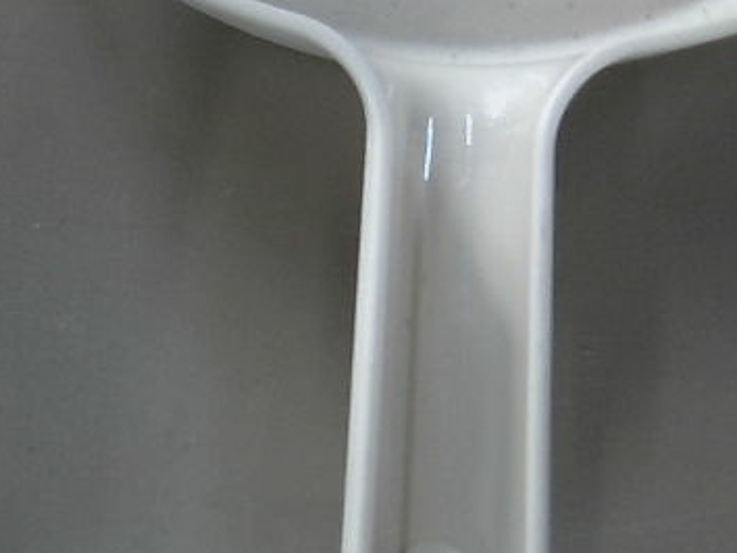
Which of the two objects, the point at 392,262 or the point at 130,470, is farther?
the point at 130,470

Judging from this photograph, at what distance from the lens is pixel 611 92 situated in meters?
0.222

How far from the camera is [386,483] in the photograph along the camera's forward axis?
0.147 metres

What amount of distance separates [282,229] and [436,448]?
0.086m

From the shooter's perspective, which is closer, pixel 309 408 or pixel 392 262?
pixel 392 262

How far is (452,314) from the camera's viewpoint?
0.150 meters

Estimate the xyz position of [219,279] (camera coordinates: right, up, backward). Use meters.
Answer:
(-0.034, -0.001, -0.221)

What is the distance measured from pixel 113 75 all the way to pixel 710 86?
13.5 cm

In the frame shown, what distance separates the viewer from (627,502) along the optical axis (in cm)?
22.1

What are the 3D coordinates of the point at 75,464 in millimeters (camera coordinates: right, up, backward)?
(-67, -43, -220)

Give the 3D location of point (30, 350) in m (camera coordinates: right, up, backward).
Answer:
(-0.078, -0.017, -0.220)

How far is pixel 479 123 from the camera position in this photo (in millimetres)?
154

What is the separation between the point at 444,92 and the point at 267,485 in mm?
107

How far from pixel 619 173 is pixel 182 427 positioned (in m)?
0.115

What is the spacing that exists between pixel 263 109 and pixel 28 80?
54 mm

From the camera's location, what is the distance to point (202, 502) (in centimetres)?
22.0

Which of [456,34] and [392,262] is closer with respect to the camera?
[392,262]

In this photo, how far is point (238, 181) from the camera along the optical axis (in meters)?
0.221

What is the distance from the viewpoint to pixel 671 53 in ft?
0.729

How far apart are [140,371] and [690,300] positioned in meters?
0.126

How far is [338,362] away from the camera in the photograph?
221 millimetres
